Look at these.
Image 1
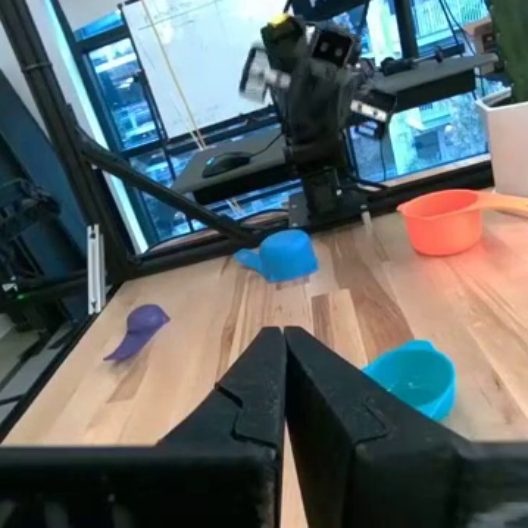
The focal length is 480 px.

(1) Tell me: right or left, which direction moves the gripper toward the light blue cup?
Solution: Right.
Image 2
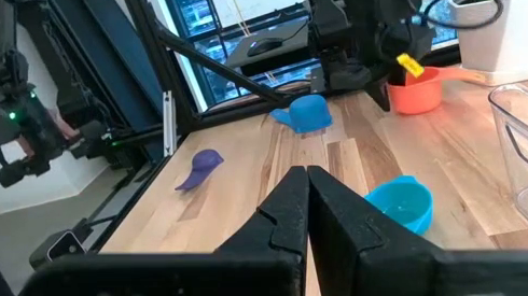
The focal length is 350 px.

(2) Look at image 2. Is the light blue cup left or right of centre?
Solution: Right.
